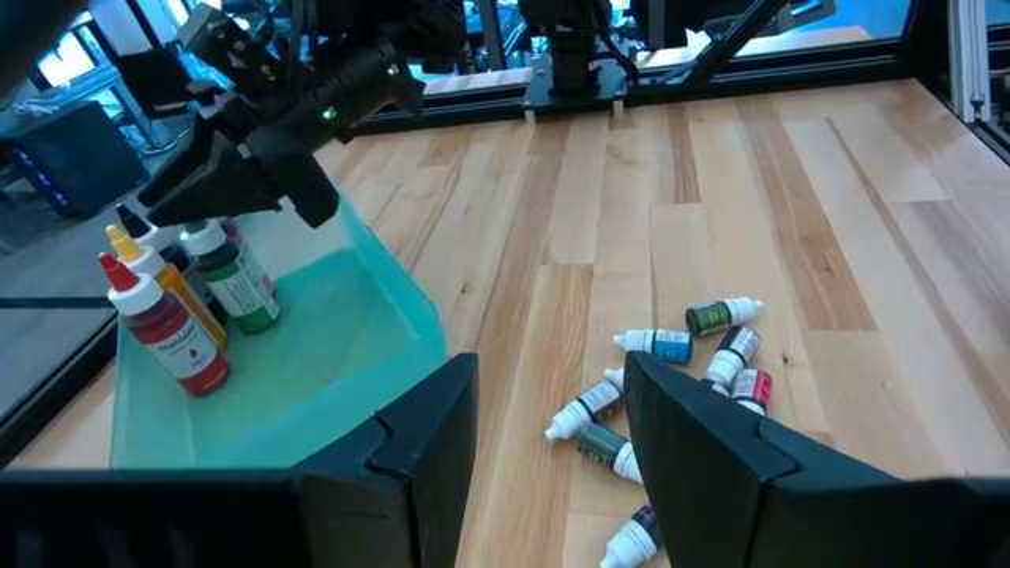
(1) If you trim the photo inward from its left edge, which gets cut off first, the small red bottle seen at (160, 321) or the small dark food coloring bottle seen at (605, 447)?
Solution: The small red bottle.
(2) Sorting the small dark food coloring bottle seen at (605, 447) and the small red bottle seen at (160, 321) by pixel x in descending order, which comes first, the small dark food coloring bottle seen at (605, 447) or the small red bottle seen at (160, 321)?
Solution: The small dark food coloring bottle.
